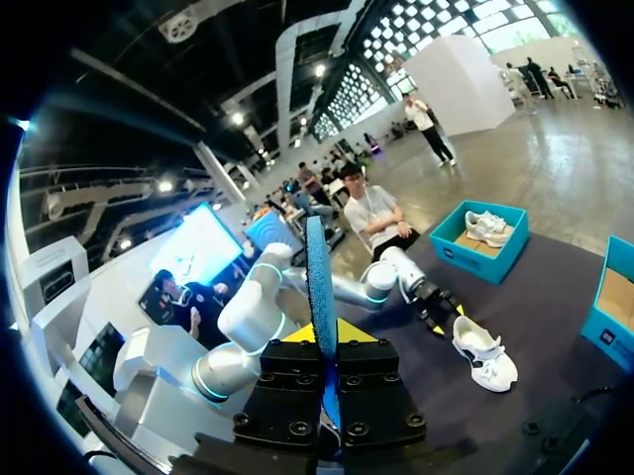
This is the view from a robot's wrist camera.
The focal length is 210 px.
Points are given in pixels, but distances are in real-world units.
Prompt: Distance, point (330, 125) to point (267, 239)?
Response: Roughly 5.51 meters in a straight line.

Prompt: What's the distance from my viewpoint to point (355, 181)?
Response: The camera is 1.80 meters from point (355, 181).

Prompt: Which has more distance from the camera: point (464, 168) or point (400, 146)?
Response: Point (400, 146) is deeper.

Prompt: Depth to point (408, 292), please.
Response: Around 0.69 meters.

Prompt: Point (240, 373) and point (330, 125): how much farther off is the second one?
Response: I'd say 6.36 meters.

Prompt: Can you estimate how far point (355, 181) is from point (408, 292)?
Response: Straight line: 1.33 meters.

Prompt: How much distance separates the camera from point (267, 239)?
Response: Estimated at 3.33 meters.

